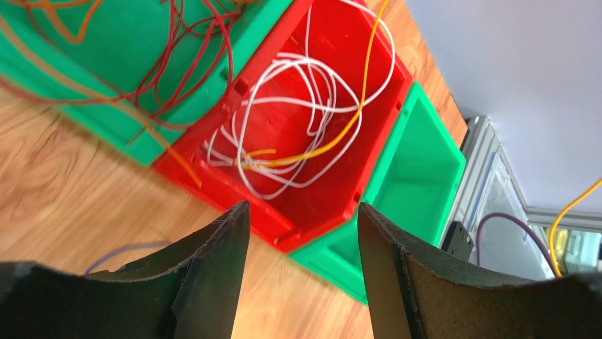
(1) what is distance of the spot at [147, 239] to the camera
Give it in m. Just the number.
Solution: 0.207
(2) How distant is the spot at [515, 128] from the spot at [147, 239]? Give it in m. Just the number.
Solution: 0.598
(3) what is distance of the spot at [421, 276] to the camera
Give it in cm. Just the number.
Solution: 6.9
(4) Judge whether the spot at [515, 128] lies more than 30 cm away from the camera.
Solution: Yes
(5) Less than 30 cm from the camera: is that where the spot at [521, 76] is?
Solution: No
